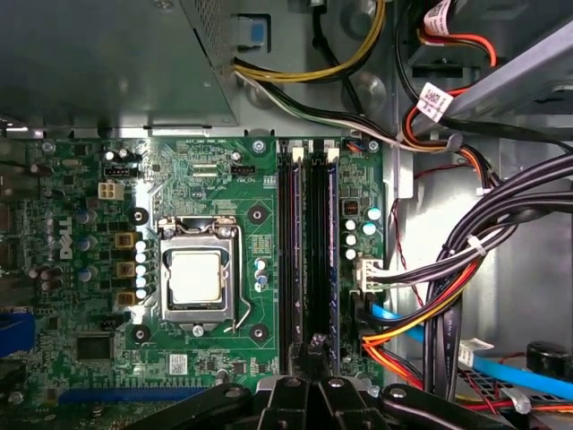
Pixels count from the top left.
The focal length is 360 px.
Am I right that the square silver processor seen at (195, 269) is wider than 2 centimeters? Reply YES or NO. YES
